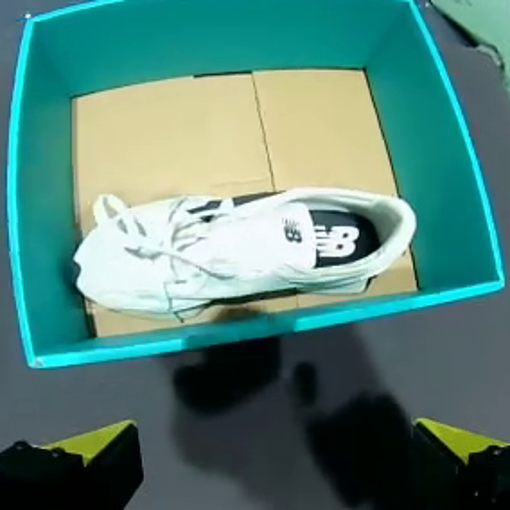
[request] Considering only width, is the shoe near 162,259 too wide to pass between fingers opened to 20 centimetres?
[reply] no
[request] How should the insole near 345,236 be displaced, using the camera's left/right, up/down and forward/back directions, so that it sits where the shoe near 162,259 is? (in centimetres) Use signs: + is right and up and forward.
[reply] (-15.1, -2.6, -6.0)
